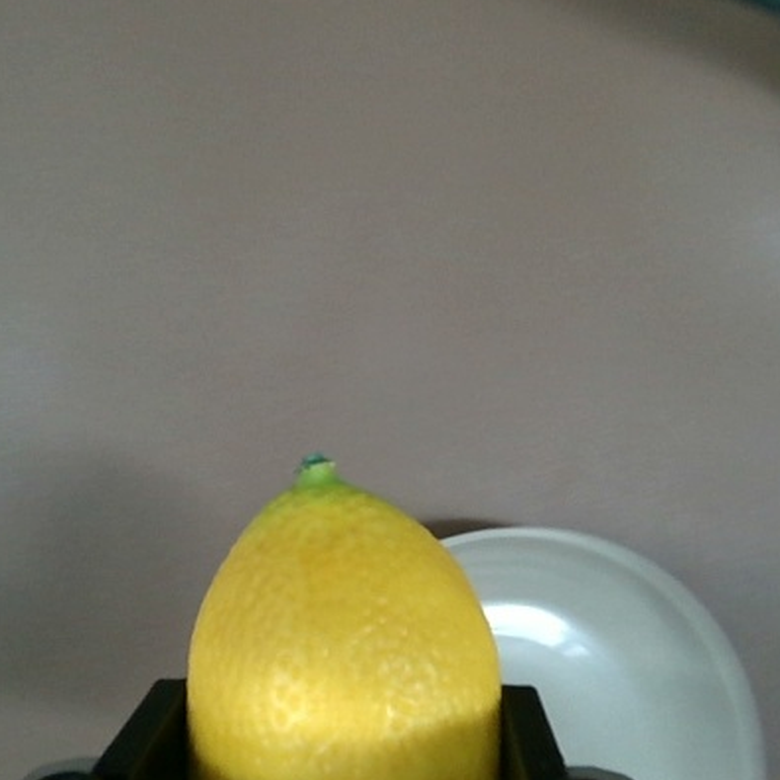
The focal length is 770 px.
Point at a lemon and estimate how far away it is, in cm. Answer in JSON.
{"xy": [344, 678], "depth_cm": 12.3}
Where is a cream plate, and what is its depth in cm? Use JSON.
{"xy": [634, 670], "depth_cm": 29.9}
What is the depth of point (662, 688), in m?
0.297
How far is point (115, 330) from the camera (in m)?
0.270
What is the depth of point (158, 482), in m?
0.272
